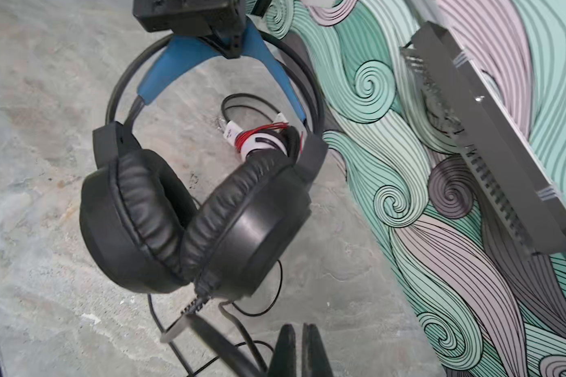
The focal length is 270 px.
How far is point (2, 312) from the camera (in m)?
0.319
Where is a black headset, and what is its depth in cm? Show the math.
Location: (160, 244)
Opposite edges: (82, 188), (307, 217)
Span in pixels = √((307 - 82)² + (217 - 188)²) = 227 px
Actual span ≈ 14.9 cm
Depth = focal length × actual span / span in pixels = 270 × 14.9 / 227 = 17.7 cm
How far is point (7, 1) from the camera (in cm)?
46.6
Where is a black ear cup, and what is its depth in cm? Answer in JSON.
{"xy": [139, 210], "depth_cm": 16.9}
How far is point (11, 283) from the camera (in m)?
0.332
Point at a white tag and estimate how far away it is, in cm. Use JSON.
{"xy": [234, 129], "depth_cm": 56.6}
